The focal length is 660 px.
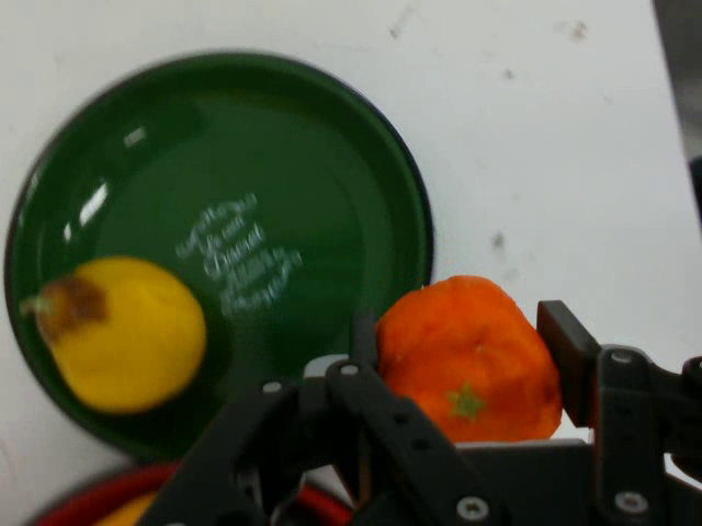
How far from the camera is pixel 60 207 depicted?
1.208 feet

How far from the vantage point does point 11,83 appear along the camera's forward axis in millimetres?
402

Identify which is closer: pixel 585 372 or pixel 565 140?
pixel 585 372

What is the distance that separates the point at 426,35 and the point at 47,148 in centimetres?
22.1

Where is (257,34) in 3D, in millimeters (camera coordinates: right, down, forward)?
(-56, -136, 397)

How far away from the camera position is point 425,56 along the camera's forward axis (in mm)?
387

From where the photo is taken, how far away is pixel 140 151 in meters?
0.382

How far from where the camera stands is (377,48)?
390 millimetres

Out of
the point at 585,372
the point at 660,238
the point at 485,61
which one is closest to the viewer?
the point at 585,372

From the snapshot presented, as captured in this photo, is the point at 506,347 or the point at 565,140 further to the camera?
the point at 565,140

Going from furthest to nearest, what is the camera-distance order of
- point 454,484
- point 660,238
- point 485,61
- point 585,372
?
point 485,61, point 660,238, point 585,372, point 454,484

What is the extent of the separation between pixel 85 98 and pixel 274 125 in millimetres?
118

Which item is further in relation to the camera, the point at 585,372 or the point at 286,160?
the point at 286,160

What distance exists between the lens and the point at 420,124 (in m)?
0.380

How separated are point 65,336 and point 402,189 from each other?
0.576 ft

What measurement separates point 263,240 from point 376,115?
0.093m

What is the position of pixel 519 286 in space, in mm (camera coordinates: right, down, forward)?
(90, 13, 359)

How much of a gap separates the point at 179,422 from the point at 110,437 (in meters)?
0.035

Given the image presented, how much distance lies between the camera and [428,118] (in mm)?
380

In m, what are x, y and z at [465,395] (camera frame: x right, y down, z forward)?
(0.028, 0.033, 0.164)

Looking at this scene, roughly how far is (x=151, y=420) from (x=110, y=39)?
228 mm

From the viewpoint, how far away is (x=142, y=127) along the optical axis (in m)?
0.379

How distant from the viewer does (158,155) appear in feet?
1.255
